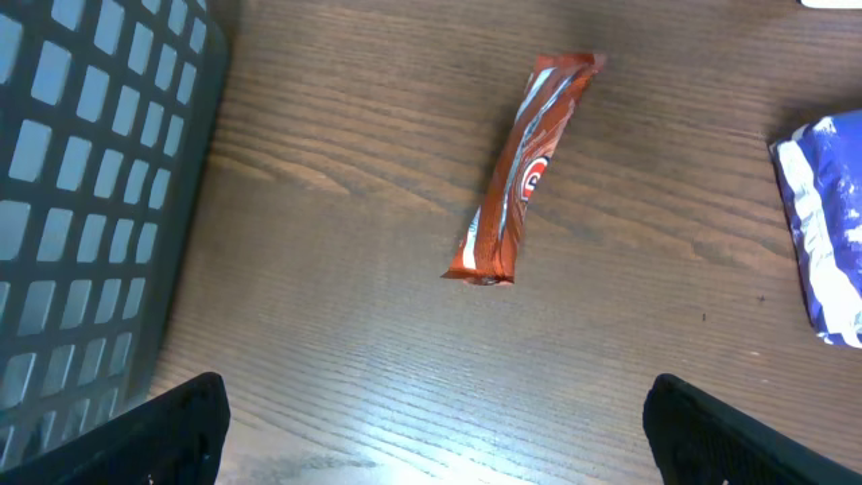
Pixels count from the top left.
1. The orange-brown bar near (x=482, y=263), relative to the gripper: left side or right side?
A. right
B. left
A. right
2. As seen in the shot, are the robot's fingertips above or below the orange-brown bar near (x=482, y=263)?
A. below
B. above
A. below
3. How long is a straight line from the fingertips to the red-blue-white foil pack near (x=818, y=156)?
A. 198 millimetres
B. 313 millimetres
B. 313 millimetres
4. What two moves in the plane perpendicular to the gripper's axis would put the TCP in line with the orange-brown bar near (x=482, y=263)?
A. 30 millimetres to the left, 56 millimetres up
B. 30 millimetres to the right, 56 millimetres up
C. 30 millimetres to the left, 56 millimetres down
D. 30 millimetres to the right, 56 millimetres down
D. 30 millimetres to the right, 56 millimetres down
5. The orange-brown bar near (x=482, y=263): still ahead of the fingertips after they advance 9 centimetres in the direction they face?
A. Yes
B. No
A. Yes
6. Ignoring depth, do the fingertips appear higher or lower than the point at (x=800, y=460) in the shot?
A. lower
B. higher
B. higher
